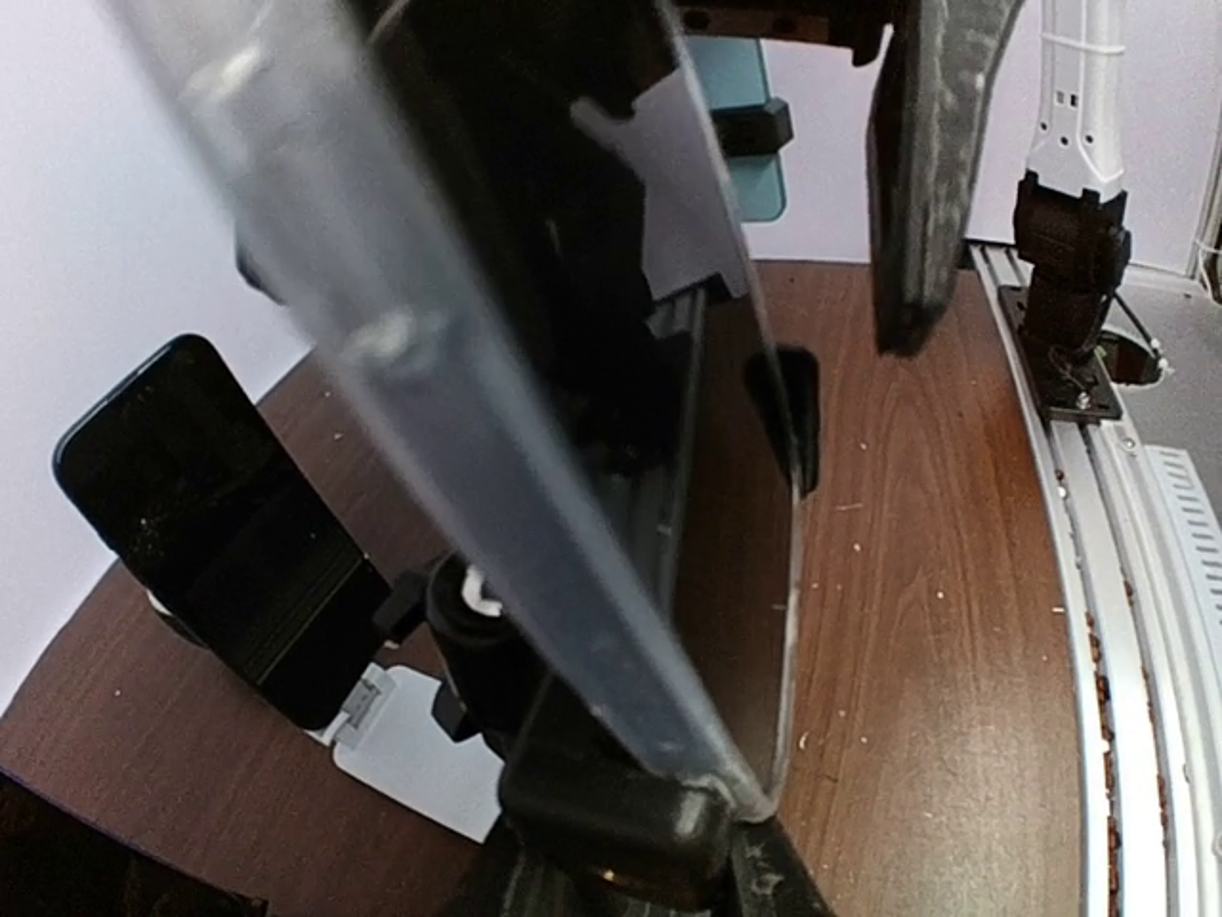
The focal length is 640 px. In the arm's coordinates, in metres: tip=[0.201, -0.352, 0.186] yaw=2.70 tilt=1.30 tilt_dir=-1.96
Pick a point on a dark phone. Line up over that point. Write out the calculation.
Dark phone: pixel (176, 469)
Spot straight below the gripper: (634, 811)
Gap right in the image ≈ -0.151 m
Gap up in the image ≈ 0.100 m
Image right, in the arm's axes = (cos(yaw), sin(yaw)) = (cos(2.70), sin(2.70)) = (-0.904, 0.427)
Image up, in the arm's axes = (-sin(yaw), cos(yaw)) = (-0.427, -0.904)
Move = gap right × image right + gap up × image up = -0.151 × (-0.904, 0.427) + 0.100 × (-0.427, -0.904) = (0.094, -0.155) m
Goal = tip + move = (0.201, -0.352) + (0.094, -0.155) = (0.295, -0.507) m
Length of the move = √(0.094² + (-0.155)²) = 0.181 m
Lined up before moving (within 0.02 m)? 0.181 ≥ 0.02, so no
